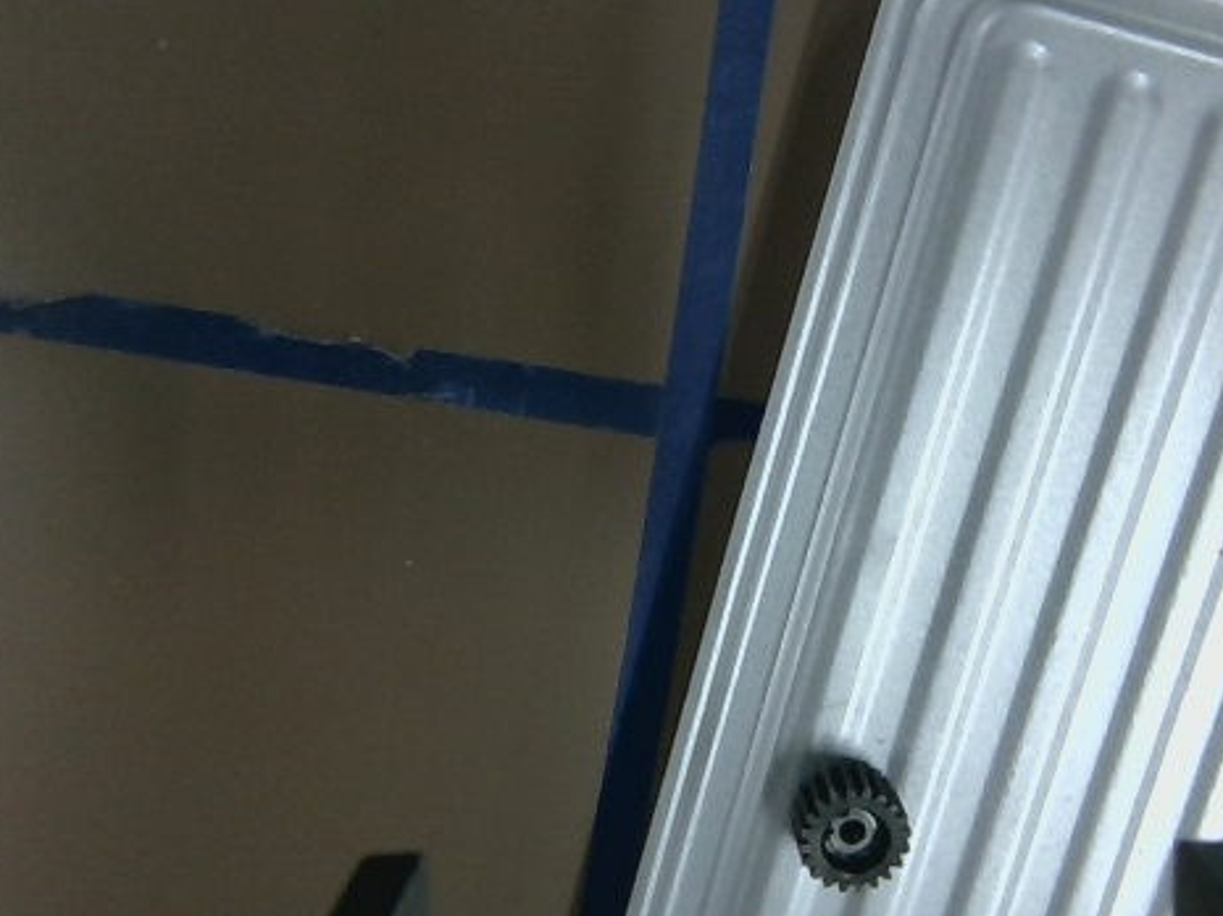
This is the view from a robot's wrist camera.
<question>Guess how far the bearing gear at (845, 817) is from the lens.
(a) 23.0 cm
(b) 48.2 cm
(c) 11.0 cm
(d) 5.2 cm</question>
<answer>a</answer>
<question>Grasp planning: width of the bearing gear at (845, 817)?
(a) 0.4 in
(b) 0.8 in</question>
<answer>b</answer>
